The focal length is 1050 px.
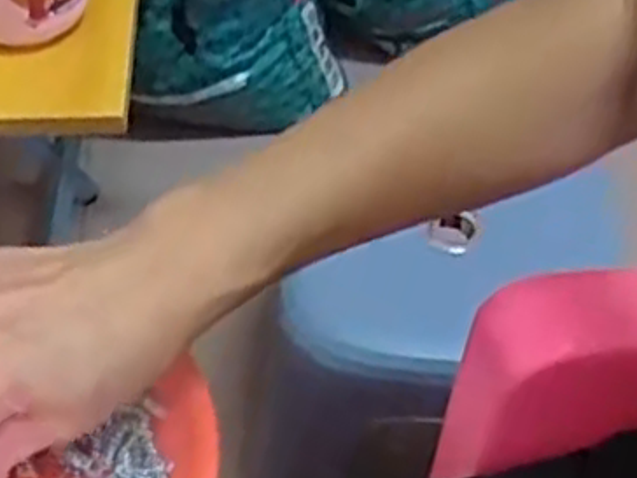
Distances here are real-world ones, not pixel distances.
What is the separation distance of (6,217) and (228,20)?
33.5cm

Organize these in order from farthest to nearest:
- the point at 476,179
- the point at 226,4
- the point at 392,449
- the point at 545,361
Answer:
the point at 226,4, the point at 392,449, the point at 545,361, the point at 476,179

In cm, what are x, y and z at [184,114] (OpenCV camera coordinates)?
(-16.0, -14.8, 124.0)

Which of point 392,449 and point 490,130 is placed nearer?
point 490,130

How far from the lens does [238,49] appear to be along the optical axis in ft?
3.91

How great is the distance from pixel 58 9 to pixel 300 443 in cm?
48.0

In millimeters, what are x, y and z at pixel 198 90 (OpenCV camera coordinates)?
(-138, -172, 1200)

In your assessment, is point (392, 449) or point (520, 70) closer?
point (520, 70)

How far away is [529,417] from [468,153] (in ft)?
0.48

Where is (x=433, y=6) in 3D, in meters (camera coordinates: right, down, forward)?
(0.143, -0.293, 1.329)

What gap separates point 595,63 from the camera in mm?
393

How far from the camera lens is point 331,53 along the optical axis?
1333 millimetres

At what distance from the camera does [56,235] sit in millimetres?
1199

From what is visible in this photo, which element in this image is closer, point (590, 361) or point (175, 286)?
point (175, 286)

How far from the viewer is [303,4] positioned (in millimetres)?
1236

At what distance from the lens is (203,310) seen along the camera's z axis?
1.297 ft

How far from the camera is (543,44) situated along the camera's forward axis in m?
0.40

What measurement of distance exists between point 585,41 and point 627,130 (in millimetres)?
42

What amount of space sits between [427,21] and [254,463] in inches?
24.92

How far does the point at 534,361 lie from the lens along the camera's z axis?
48.2 centimetres

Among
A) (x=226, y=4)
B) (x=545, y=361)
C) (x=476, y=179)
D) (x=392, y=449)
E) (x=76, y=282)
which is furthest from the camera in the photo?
(x=226, y=4)

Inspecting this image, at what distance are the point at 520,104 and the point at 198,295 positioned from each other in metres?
0.14

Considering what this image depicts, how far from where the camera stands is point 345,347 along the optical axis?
2.404ft
